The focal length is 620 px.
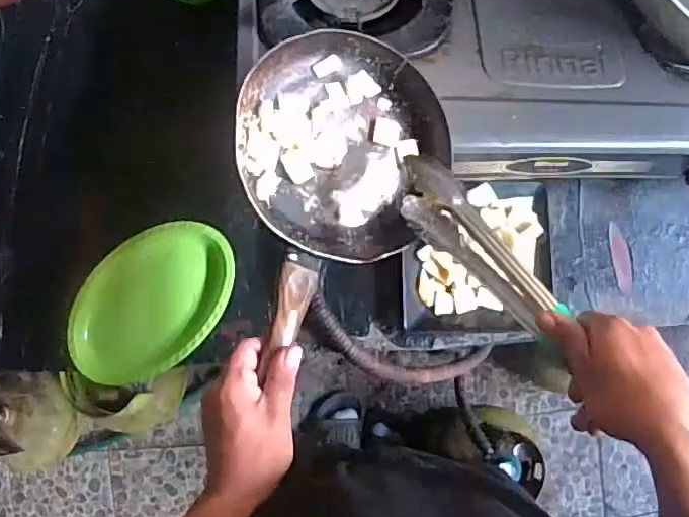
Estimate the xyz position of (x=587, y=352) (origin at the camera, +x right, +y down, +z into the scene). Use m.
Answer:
(0.172, 0.065, 0.414)

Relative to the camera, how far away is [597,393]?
1.299 feet

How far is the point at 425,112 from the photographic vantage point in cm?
61.6

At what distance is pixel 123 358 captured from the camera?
0.745 meters

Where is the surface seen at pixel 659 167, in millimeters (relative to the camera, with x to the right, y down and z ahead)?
(403, -125, 724)

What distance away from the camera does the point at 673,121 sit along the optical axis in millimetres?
672

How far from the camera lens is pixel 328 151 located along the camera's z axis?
599mm

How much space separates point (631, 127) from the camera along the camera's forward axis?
2.218ft

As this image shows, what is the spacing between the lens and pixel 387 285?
2.556ft

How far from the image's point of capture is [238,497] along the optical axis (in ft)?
1.471

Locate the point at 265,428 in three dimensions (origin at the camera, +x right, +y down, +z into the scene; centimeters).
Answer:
(-6.4, 13.3, 47.4)

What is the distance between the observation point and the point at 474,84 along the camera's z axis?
658 millimetres
